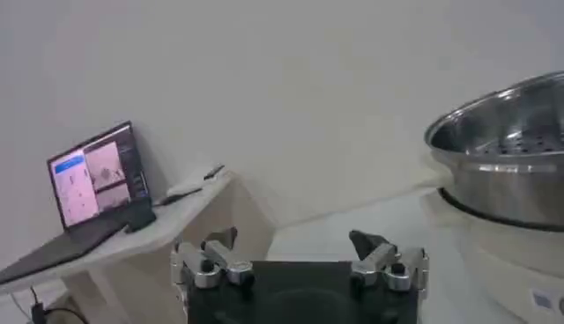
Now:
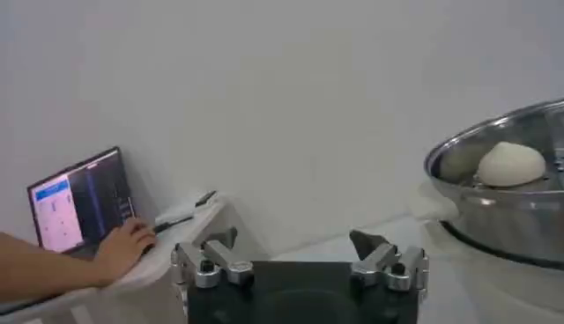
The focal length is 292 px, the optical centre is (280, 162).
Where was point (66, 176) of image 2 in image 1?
[82, 150]
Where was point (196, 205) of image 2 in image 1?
[205, 178]
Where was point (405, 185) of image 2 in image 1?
[411, 160]
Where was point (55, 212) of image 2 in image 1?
[73, 185]
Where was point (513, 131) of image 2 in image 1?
[519, 103]
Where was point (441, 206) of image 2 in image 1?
[438, 174]
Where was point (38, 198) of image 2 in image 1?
[57, 171]
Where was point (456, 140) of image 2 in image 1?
[460, 112]
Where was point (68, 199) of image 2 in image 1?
[85, 172]
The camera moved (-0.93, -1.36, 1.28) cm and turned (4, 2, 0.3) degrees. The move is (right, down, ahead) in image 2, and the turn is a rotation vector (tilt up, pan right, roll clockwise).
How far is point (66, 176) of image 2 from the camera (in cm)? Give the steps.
Same point in image 1: (82, 150)
Lens distortion: small
Corrected for the turn = (82, 150) rotated by (-4, -2, -0.3) degrees = (67, 171)
Disparity in y = 171 - 176 = -5 px, too small to triangulate
Estimated depth ≈ 83.2 cm
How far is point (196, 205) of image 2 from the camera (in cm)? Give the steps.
Same point in image 1: (205, 178)
Lens distortion: small
Corrected for the turn = (205, 178) rotated by (-4, -2, -0.3) degrees = (194, 199)
Disparity in y = 199 - 205 = -6 px, too small to triangulate
Estimated depth ≈ 74.5 cm
